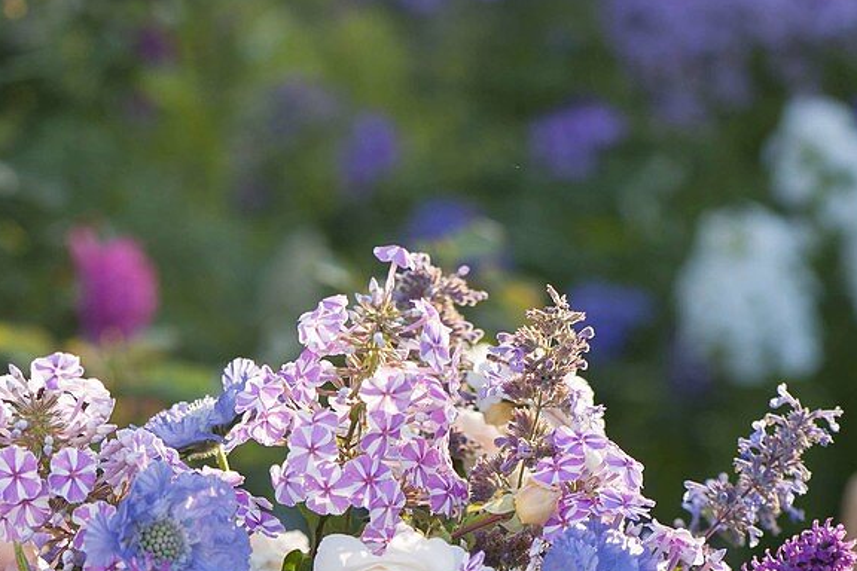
Say the depth of the blurred white flower @ [750, 296]. around 3.14 metres
Work out how far the spot at [688, 9] is from the blurred white flower @ [750, 296]. around 0.53 metres
Camera-to-spot at [268, 121] range? around 4.04 metres
Estimate how far from the lens the spot at [688, 9] is. around 3.55 metres
